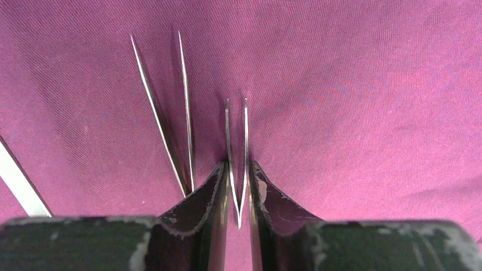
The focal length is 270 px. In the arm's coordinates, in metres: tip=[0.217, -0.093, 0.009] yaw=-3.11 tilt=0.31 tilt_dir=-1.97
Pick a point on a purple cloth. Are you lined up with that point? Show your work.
Purple cloth: at (364, 63)
Going straight down, the gripper lands at: (237, 166)
Gap right in the image ≈ 0.059 m
Gap up in the image ≈ 0.055 m
Image right, in the arm's axes = (cos(yaw), sin(yaw)) = (cos(-3.11), sin(-3.11)) = (-1.000, -0.032)
Image up, in the arm's axes = (-sin(yaw), cos(yaw)) = (0.032, -1.000)
Move = gap right × image right + gap up × image up = 0.059 × (-1.000, -0.032) + 0.055 × (0.032, -1.000) = (-0.057, -0.057) m
Target = tip + move = (0.217, -0.093) + (-0.057, -0.057) = (0.160, -0.150) m
Distance to move = √((-0.057)² + (-0.057)²) = 0.081 m
Lined up (within 0.02 m)? 0.081 ≥ 0.02, so no
